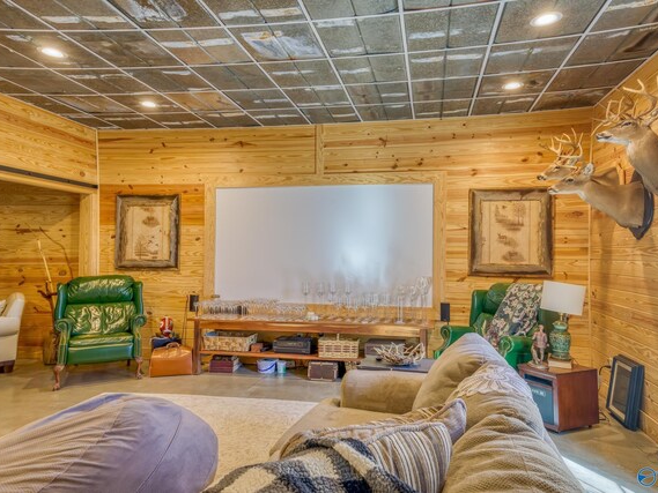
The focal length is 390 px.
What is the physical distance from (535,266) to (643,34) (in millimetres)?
2340

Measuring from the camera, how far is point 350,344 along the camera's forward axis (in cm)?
426

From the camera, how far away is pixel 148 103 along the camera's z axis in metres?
4.24

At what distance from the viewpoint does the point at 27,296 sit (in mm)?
5424

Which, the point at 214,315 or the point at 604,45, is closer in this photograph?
the point at 604,45

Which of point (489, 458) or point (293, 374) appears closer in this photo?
point (489, 458)

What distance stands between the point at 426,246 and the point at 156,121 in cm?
360

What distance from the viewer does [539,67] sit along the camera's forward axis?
10.6 ft

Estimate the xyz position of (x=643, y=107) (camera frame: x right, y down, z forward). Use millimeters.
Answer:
(2608, -1150, 3180)

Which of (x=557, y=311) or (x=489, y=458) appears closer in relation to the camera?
(x=489, y=458)

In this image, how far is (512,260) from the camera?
14.2ft

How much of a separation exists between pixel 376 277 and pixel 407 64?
7.65ft

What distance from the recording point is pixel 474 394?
1.28 m

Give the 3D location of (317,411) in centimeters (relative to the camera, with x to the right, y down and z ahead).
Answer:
(-6, 92, 217)

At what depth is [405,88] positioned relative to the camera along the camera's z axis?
3.74 m

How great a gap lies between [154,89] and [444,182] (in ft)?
10.6

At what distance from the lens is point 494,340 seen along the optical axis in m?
3.63

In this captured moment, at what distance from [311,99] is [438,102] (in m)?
1.33

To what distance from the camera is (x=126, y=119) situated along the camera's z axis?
15.7ft

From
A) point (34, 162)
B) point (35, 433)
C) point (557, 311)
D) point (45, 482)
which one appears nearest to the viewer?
point (45, 482)

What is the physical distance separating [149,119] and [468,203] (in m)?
3.92

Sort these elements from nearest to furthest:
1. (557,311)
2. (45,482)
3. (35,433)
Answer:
(45,482) → (35,433) → (557,311)

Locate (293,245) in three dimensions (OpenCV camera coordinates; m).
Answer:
(-0.44, -0.01, 4.84)
